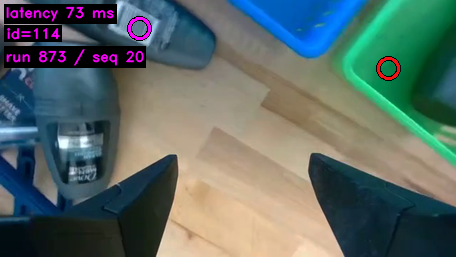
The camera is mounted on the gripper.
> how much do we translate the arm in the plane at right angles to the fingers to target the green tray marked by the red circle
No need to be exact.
10 cm to the right, 4 cm up
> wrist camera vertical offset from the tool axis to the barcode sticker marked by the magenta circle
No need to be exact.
6 cm up
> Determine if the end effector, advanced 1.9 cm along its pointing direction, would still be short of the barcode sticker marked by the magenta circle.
yes
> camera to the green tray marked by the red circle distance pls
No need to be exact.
16 cm
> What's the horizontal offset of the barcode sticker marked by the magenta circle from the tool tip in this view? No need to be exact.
6 cm to the left
